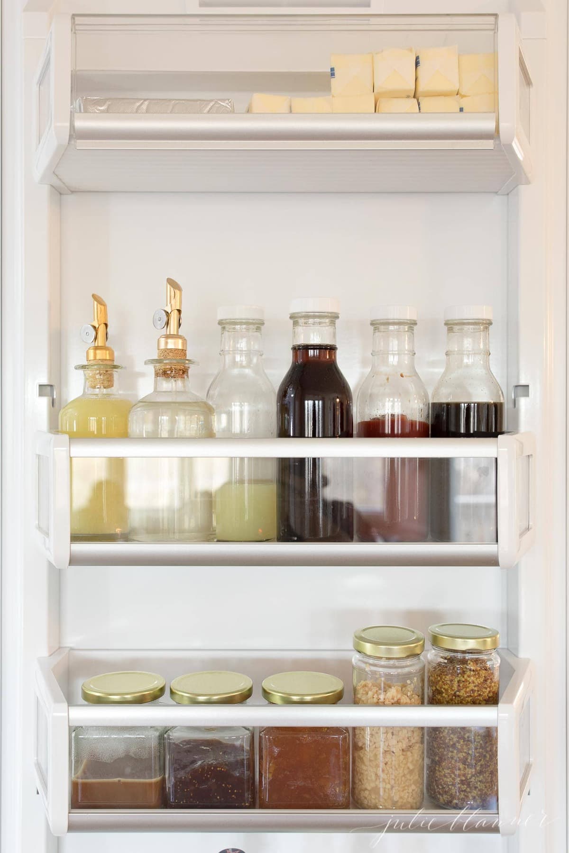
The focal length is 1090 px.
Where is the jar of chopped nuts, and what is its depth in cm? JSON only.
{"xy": [387, 745], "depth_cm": 85.9}
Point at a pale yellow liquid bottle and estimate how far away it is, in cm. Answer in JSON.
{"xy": [98, 423], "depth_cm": 89.2}
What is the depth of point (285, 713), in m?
0.840
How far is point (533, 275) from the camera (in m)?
0.949
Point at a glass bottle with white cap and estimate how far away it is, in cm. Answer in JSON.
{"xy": [314, 419], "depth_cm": 86.8}
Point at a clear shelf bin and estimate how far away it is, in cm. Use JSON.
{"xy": [266, 140], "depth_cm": 84.2}
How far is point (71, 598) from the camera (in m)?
0.981
